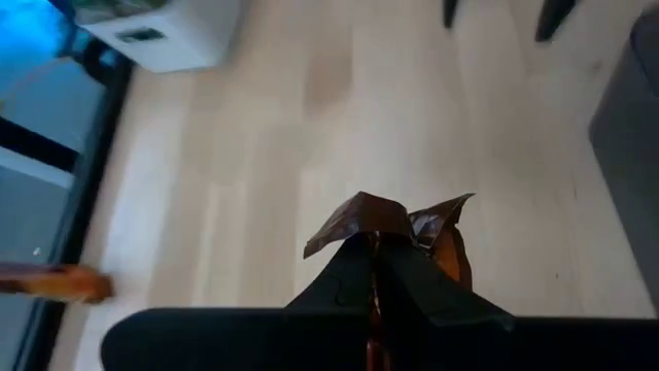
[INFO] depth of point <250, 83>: 0.35 m
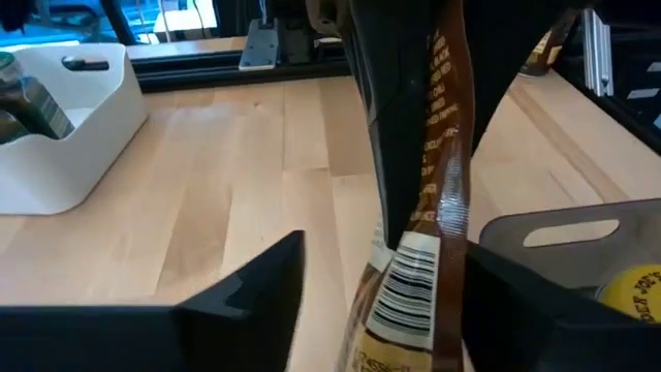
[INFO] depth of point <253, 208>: 0.30 m
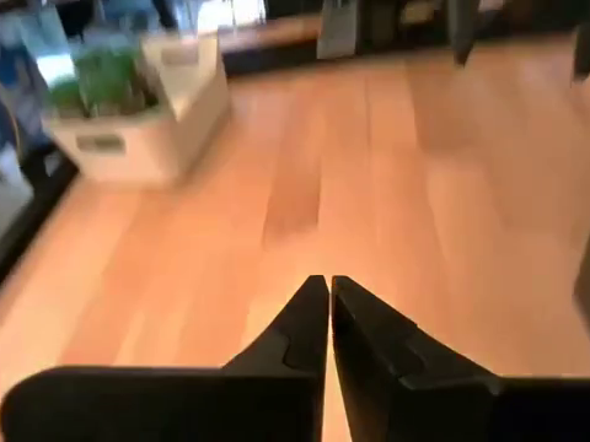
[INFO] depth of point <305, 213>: 0.35 m
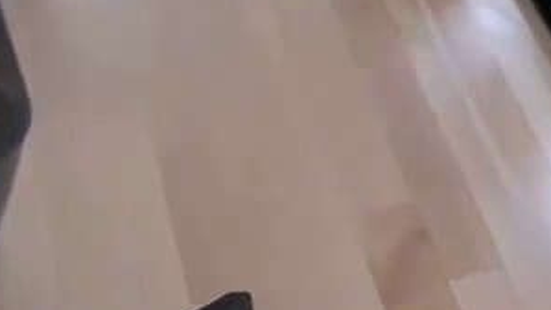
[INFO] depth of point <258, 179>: 0.31 m
